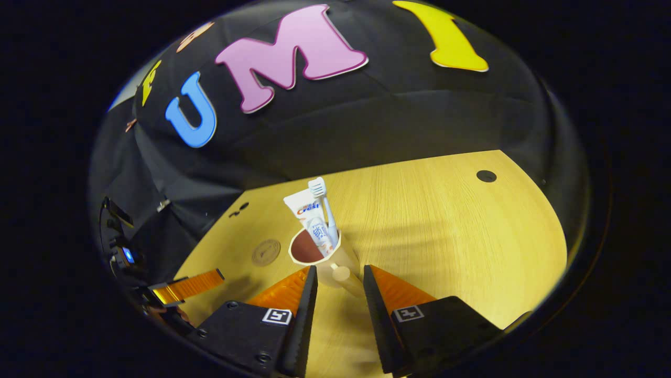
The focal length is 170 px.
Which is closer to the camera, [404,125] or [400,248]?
[400,248]

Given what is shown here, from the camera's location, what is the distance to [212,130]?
0.422 meters

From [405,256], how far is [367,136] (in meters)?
0.336

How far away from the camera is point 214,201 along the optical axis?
0.753 metres

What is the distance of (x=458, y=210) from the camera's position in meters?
0.243

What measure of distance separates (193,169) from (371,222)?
33.84 inches

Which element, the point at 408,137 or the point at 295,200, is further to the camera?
the point at 408,137

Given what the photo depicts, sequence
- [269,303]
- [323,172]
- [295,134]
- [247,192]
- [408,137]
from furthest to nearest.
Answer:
[247,192]
[323,172]
[295,134]
[408,137]
[269,303]

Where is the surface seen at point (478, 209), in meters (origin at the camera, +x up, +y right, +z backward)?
(-0.033, 0.255, -0.219)

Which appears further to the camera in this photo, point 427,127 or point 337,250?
point 427,127

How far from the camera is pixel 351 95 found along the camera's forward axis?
0.324 m

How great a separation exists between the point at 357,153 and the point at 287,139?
0.691 ft

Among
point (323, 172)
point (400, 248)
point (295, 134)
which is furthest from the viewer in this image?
point (323, 172)

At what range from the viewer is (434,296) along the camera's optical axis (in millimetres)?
147

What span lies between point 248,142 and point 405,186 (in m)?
0.492

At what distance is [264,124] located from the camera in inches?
16.28

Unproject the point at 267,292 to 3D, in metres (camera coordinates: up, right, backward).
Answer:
(-0.077, -0.047, -0.089)

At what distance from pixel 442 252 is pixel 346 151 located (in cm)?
37.8

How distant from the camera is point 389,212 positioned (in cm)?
31.7

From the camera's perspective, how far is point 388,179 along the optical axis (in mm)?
418

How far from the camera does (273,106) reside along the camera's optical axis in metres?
0.366

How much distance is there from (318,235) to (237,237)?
41.6 centimetres

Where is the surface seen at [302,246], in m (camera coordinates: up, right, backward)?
(-0.084, -0.047, -0.220)
